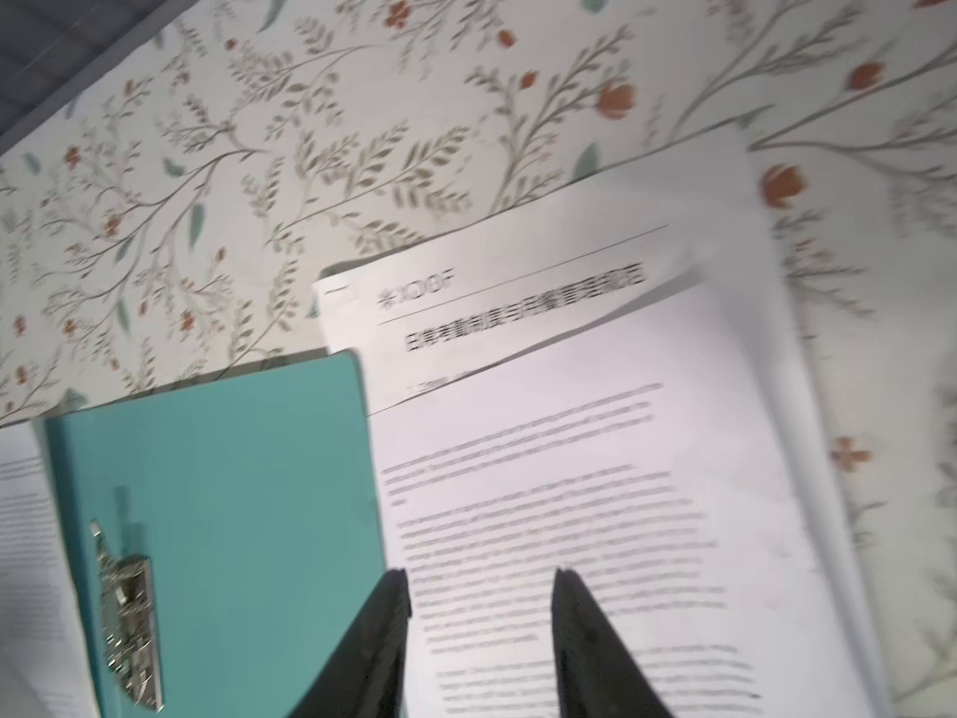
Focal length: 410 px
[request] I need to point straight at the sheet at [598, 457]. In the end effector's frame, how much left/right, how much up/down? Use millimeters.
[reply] In the tool frame, pointing the fingers straight at the sheet at [598, 457] calls for a shift of 53mm to the right and 31mm down.
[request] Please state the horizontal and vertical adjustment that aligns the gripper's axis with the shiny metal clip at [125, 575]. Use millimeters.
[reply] In the tool frame, pointing the fingers straight at the shiny metal clip at [125, 575] calls for a shift of 251mm to the left and 174mm down.
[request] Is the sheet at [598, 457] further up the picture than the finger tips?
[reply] Yes.
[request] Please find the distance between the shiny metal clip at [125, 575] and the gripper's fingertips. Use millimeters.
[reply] The shiny metal clip at [125, 575] is located 335mm from the end effector's fingertips.
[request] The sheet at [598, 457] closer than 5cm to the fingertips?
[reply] no
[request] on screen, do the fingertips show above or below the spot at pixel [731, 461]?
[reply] The fingertips appear below the spot at pixel [731, 461] in the image.
